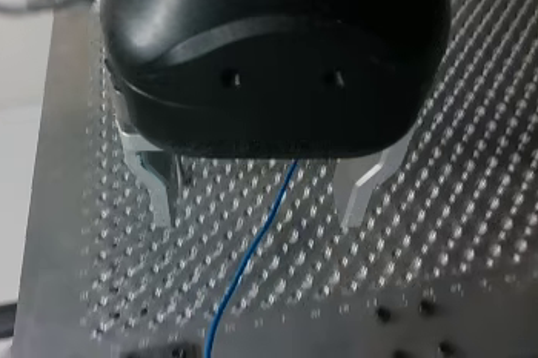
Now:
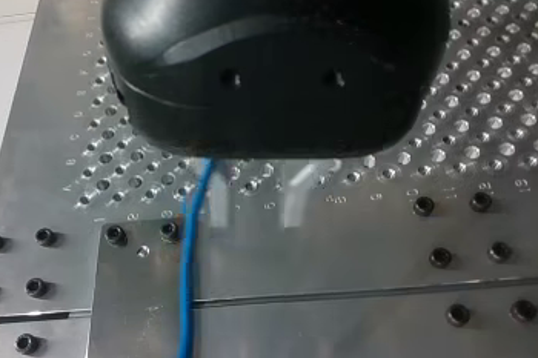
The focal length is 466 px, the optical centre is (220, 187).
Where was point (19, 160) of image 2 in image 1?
[37, 296]
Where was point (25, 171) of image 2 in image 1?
[43, 307]
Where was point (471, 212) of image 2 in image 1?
[420, 317]
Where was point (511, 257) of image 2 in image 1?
[454, 354]
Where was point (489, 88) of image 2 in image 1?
[423, 205]
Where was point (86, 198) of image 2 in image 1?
[101, 329]
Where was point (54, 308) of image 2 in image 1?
out of view
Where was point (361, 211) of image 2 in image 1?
[334, 322]
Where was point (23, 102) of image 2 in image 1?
[35, 239]
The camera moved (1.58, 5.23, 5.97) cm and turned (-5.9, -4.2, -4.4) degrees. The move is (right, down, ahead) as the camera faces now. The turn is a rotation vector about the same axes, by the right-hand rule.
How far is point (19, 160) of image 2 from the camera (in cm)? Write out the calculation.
Match in image 1: (37, 296)
Lens distortion: small
With the camera's turn undone = (37, 296) rotated by (5.9, 4.2, 4.4) degrees = (72, 232)
Disparity in y = 232 − 160 = 72 px
Pixels from centre = 232 − 187 = 45 px
Depth = (focal length × move down − pixels from centre × move ahead) / disparity = (466 × 5.23 − 45 × 5.97) / 72 = (2437.18 − 268.65) / 72 = 2168.53 / 72 = 30.1 cm
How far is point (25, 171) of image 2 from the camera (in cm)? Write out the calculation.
Match in image 1: (43, 307)
Lens distortion: small
With the camera's turn undone = (43, 307) rotated by (5.9, 4.2, 4.4) degrees = (78, 243)
Disparity in y = 243 − 171 = 72 px
Pixels from centre = 243 − 187 = 56 px
Depth = (focal length × move down − pixels from centre × move ahead) / disparity = (466 × 5.23 − 56 × 5.97) / 72 = (2437.18 − 334.32) / 72 = 2102.86 / 72 = 29.2 cm
